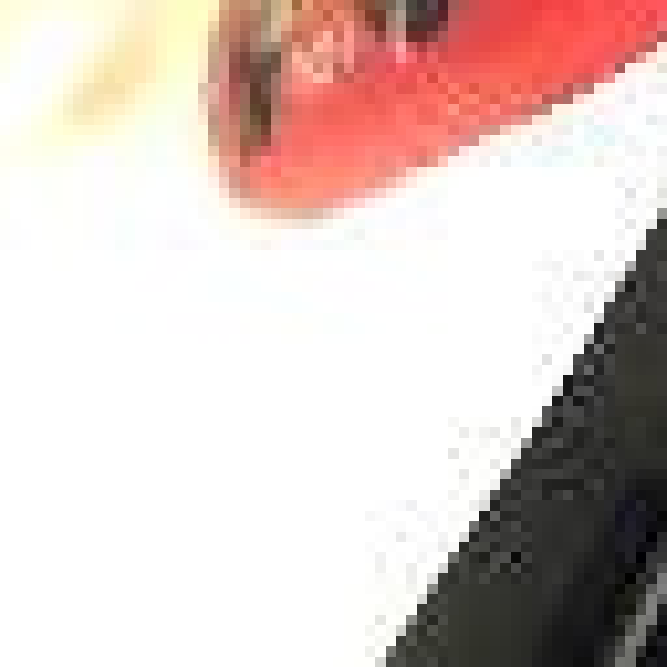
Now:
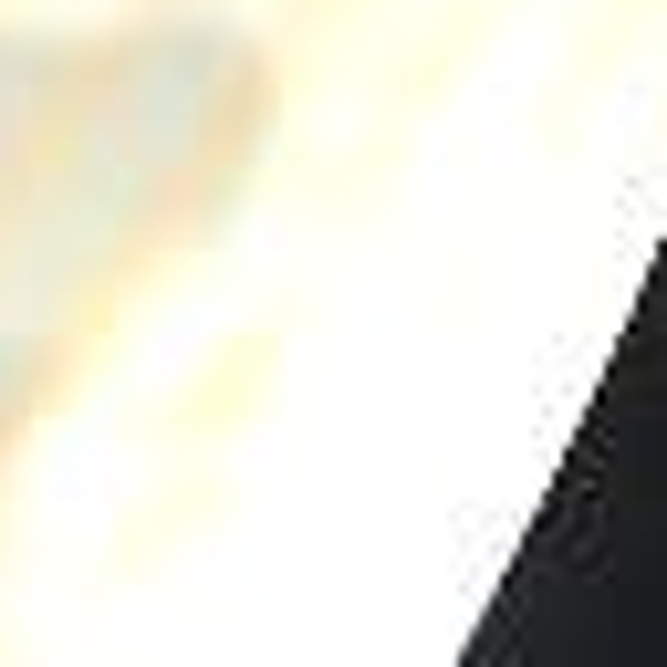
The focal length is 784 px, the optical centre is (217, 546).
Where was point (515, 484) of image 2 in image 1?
[585, 300]
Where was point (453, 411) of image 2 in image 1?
[544, 207]
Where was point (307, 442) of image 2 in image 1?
[421, 178]
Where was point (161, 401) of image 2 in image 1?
hidden
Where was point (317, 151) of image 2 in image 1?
out of view
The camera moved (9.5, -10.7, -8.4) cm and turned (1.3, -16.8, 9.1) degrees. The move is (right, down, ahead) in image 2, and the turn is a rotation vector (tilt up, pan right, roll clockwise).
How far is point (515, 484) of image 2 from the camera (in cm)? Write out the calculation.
In image 1: (585, 300)
Lens distortion: too large to triangulate
Depth ≈ 35.4 cm
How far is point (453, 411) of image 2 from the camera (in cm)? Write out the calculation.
In image 1: (544, 207)
Lens distortion: too large to triangulate
Depth ≈ 34.8 cm
